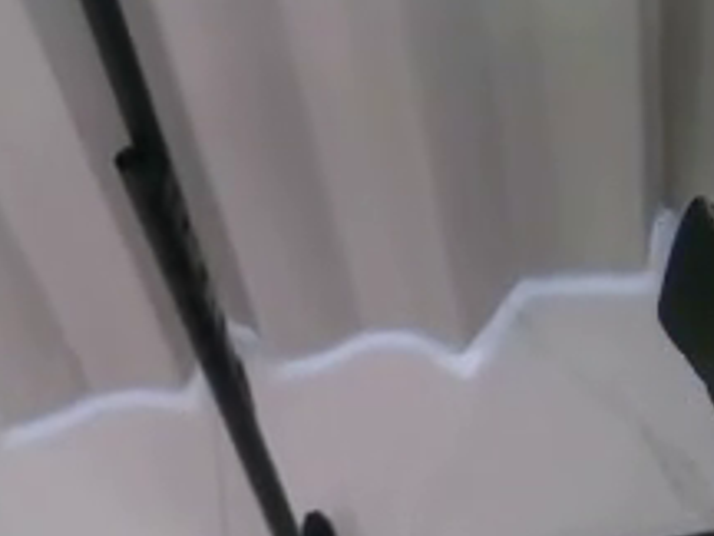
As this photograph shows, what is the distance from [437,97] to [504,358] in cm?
36.0

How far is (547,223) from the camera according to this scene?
1.432m

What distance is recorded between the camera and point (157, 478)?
1.345m

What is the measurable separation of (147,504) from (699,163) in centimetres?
79.9

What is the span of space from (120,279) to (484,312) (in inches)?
18.83

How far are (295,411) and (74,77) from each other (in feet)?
1.712

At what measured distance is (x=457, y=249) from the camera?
137.6cm

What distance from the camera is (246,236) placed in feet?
4.438

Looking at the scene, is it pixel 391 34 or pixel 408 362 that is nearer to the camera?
pixel 391 34

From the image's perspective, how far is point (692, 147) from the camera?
138.3 cm

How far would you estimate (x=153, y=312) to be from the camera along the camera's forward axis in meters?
1.358

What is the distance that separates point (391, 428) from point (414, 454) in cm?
4.8

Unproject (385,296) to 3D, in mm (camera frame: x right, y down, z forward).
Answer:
(29, 38, 1433)

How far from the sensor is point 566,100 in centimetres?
130.2

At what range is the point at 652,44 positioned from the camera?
4.135 ft

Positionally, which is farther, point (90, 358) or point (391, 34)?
point (90, 358)

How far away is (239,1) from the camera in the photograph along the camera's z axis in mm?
1146

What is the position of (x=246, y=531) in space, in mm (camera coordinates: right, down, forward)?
(-137, 317, 1282)

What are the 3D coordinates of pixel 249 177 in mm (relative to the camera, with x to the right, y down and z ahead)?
(-135, -109, 1297)

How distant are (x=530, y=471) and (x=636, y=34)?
50.7 centimetres
